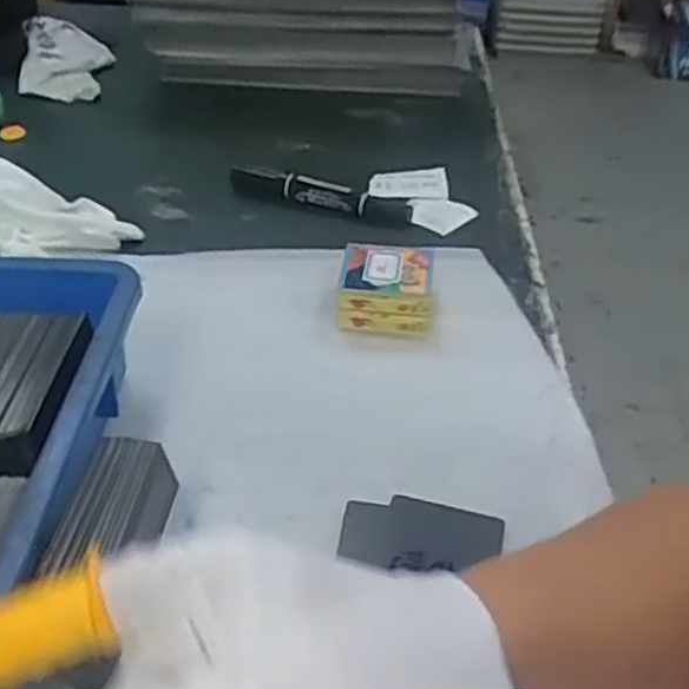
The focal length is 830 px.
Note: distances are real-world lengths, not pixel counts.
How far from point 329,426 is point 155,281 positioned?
165 mm

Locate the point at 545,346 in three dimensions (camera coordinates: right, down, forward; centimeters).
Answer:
(12.0, 0.1, 49.5)

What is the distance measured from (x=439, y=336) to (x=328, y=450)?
0.112 m

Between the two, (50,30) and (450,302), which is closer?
(450,302)

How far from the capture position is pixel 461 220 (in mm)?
605

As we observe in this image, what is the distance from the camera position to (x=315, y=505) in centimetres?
39.3

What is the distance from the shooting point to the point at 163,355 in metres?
0.466

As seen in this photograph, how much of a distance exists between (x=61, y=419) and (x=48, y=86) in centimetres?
51.1

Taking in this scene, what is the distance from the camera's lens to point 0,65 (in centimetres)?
75.3

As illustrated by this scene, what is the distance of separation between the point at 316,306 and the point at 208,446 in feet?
0.450

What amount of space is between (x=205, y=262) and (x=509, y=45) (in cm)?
216.8

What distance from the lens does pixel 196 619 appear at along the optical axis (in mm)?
214

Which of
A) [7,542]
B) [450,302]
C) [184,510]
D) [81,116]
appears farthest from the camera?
[81,116]

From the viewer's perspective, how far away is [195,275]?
535 millimetres

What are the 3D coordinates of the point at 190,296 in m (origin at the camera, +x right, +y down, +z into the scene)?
(-0.095, -0.030, 0.515)

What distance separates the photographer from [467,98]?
77.0 cm

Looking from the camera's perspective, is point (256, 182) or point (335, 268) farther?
point (256, 182)

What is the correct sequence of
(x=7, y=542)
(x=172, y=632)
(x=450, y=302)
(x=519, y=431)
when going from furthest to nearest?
(x=450, y=302) > (x=519, y=431) > (x=7, y=542) > (x=172, y=632)

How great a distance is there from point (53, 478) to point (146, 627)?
0.396 ft

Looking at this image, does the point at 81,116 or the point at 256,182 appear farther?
the point at 81,116

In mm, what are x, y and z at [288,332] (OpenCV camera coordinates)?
(-34, -7, 500)

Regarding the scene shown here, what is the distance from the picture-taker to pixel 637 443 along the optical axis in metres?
1.489

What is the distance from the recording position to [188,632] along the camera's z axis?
213 millimetres
